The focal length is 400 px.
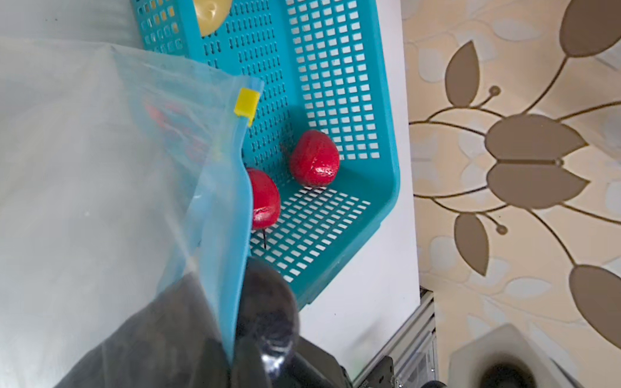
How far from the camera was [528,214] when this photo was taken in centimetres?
77.5

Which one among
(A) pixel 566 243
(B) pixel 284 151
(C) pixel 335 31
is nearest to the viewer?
(C) pixel 335 31

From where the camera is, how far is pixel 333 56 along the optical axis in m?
0.44

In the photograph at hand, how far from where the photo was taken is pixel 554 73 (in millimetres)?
699

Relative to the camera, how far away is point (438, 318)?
920 millimetres

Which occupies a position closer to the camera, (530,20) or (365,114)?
(365,114)

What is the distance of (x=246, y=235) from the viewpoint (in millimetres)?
101

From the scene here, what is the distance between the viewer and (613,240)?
2.367ft

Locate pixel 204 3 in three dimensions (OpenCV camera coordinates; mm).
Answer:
(-85, -143, 291)

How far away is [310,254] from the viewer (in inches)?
15.09

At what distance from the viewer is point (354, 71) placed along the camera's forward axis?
1.450ft

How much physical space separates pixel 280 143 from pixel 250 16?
141mm

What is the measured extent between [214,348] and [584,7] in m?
0.77

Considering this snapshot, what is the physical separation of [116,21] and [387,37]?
513 millimetres

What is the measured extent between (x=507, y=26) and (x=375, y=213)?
18.52 inches

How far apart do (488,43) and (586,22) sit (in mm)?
128

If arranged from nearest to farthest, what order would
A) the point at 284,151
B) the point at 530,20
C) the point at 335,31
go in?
the point at 335,31 → the point at 284,151 → the point at 530,20

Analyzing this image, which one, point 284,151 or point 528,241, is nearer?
point 284,151

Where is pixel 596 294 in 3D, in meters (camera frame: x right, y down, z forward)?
(0.439, 0.140, 0.757)

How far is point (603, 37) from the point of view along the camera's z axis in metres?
0.65

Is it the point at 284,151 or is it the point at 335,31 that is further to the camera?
the point at 284,151

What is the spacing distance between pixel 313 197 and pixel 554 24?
1.645 ft

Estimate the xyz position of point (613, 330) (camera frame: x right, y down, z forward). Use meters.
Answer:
(0.458, 0.190, 0.758)
